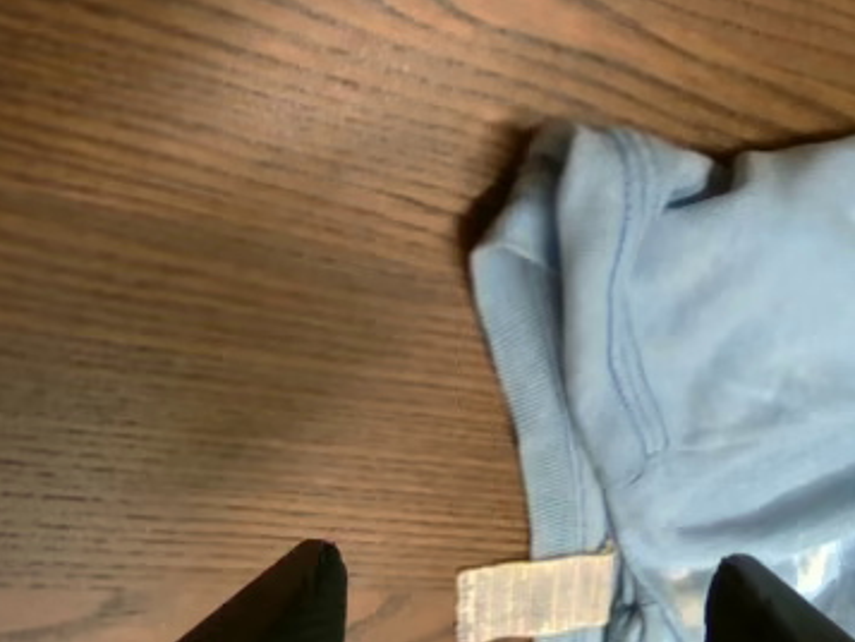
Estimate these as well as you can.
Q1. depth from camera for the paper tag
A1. Roughly 0.231 m from the viewpoint.

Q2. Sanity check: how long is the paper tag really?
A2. Roughly 0.048 m at its longest.

